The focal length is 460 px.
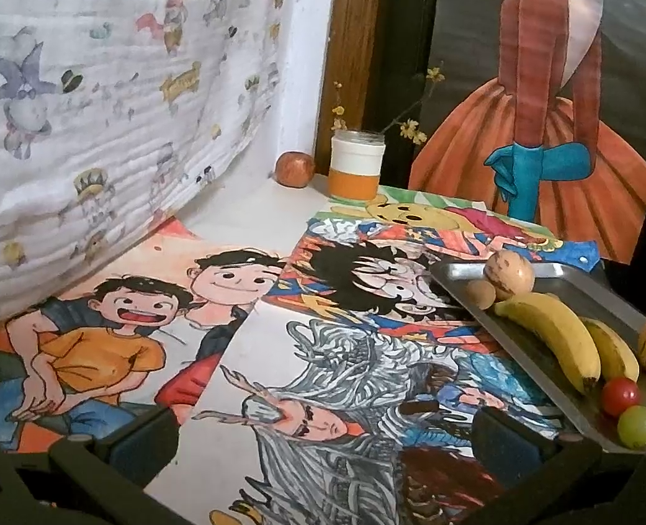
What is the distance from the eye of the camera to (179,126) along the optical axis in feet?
1.266

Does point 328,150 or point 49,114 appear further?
point 328,150

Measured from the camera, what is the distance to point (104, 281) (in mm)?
336

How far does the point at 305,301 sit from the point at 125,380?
0.162m

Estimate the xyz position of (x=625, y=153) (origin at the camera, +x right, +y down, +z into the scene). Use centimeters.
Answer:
(70.5, -27.1, 89.0)

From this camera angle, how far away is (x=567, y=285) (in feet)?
1.539

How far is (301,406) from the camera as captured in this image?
240 millimetres

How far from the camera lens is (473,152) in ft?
3.162

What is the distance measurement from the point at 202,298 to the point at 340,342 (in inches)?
4.67

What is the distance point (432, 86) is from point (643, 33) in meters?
0.553

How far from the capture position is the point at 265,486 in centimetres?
17.7

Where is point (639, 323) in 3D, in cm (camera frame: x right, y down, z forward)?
(31.6, 5.4, 37.7)

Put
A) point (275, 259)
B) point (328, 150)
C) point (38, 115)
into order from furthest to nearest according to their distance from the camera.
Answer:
point (328, 150)
point (275, 259)
point (38, 115)

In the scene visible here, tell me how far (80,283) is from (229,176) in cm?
33.6

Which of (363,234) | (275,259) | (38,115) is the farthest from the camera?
(363,234)

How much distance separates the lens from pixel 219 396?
0.235 meters

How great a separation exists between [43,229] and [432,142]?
87.4 centimetres

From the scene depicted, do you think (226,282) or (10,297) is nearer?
(10,297)

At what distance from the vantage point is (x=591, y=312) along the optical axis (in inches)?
16.10

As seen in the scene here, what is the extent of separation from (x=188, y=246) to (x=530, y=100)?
82.2cm

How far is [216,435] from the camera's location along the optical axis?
205 millimetres

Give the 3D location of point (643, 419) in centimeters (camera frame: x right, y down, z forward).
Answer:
(20.0, 9.3, 22.3)

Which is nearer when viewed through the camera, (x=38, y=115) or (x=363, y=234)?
(x=38, y=115)
